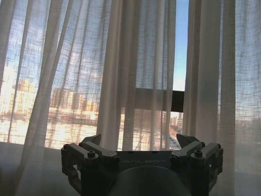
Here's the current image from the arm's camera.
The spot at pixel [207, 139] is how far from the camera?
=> 563 millimetres
